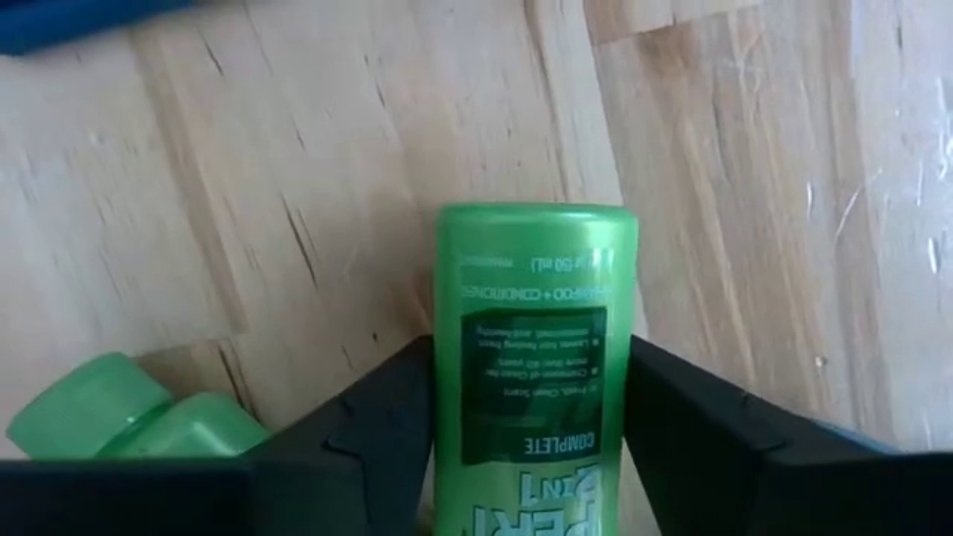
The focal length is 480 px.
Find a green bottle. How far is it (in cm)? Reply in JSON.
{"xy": [533, 291], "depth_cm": 7.9}
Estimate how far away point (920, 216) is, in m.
0.105
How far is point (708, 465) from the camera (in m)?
0.068
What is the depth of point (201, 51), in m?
0.099
